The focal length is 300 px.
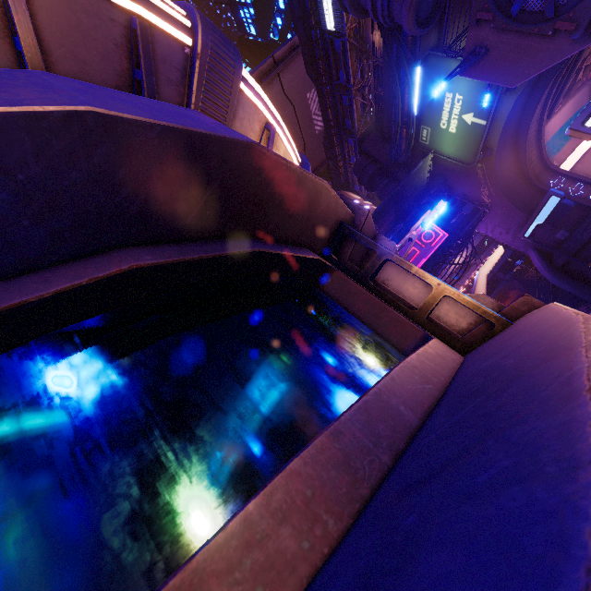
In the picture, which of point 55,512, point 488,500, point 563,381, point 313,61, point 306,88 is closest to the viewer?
point 488,500

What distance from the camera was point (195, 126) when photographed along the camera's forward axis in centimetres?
150

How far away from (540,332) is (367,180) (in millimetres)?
34802

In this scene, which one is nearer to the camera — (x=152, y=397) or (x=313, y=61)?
(x=152, y=397)

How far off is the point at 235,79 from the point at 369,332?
9.26 ft

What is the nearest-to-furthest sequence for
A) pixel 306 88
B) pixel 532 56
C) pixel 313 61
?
1. pixel 306 88
2. pixel 532 56
3. pixel 313 61

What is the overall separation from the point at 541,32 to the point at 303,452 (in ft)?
55.5

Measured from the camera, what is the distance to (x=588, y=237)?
848 inches

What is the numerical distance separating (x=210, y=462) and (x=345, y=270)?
6.53ft

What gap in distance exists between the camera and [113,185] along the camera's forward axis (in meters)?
1.26

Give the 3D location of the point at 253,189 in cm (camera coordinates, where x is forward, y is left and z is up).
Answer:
(182, 26, 65)

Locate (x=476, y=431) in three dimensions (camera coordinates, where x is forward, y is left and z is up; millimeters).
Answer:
(719, -439, -331)

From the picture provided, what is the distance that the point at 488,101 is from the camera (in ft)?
62.8

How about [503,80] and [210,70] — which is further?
[503,80]

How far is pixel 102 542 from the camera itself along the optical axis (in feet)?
2.55

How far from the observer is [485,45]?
13.2 m

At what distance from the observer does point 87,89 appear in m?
1.41

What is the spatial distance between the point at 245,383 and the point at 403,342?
1404mm

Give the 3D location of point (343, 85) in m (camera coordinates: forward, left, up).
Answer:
(47.03, -7.57, 33.44)

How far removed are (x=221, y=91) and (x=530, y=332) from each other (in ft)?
10.5

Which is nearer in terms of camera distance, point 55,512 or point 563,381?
point 563,381

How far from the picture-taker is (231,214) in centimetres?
175

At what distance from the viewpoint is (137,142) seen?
1277 mm
